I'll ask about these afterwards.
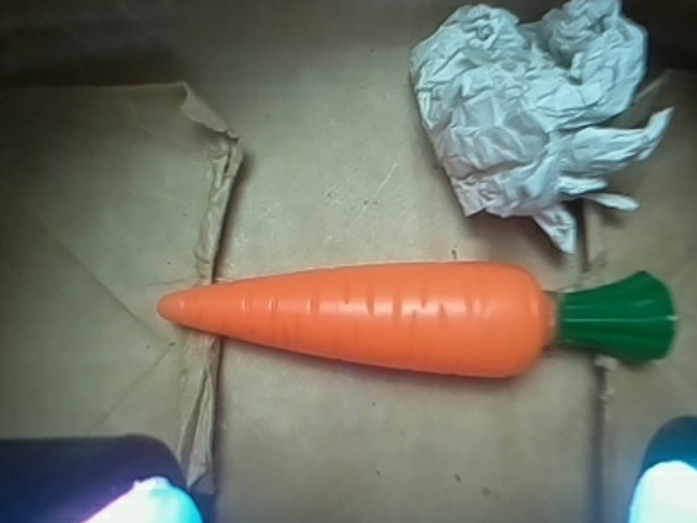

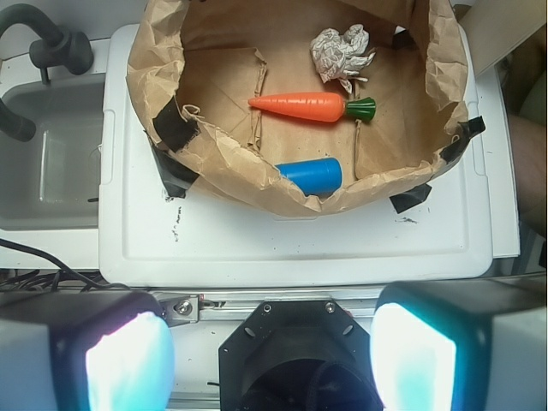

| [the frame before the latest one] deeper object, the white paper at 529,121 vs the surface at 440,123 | surface at 440,123 |
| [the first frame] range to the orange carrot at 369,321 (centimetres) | 14 |
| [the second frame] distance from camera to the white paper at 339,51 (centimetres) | 26 |
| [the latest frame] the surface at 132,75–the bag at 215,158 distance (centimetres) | 10 |
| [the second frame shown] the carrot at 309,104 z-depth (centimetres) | 28 |
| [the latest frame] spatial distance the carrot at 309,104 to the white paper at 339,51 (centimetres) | 5 |
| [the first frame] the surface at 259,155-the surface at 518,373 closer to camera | surface at 518,373 |
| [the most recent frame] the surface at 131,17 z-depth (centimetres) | 31 |
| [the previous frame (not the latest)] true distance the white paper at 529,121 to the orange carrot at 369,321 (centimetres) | 6 |
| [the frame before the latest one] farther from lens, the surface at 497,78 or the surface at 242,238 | surface at 242,238 |
